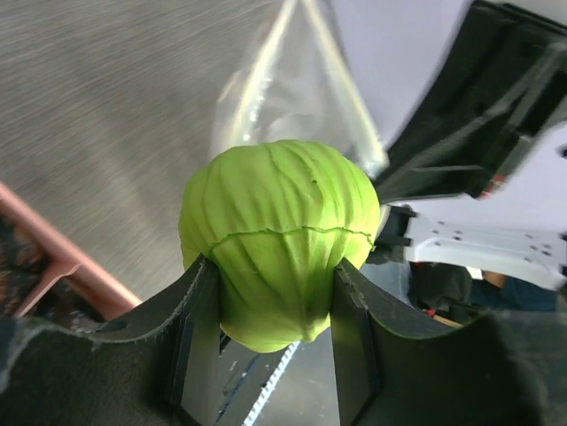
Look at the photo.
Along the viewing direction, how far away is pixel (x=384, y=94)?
71.9 centimeters from the camera.
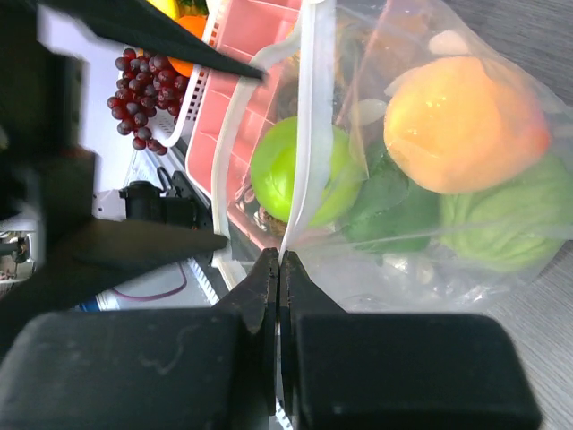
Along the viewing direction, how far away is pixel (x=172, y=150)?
70.1 centimeters from the camera.
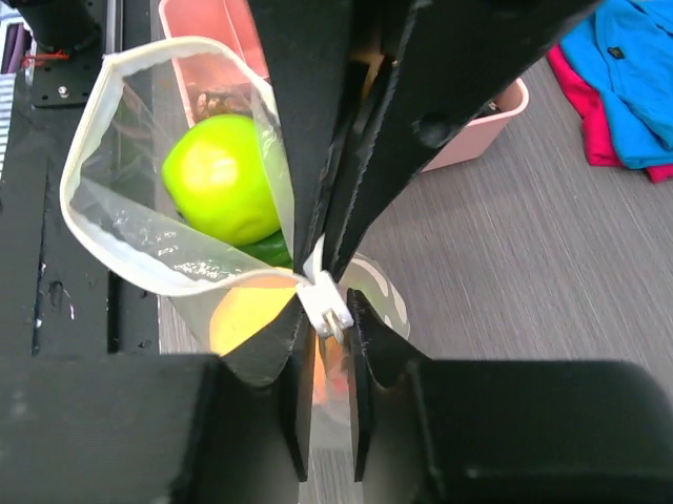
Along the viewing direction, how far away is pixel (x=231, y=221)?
23.3 centimeters from the camera.
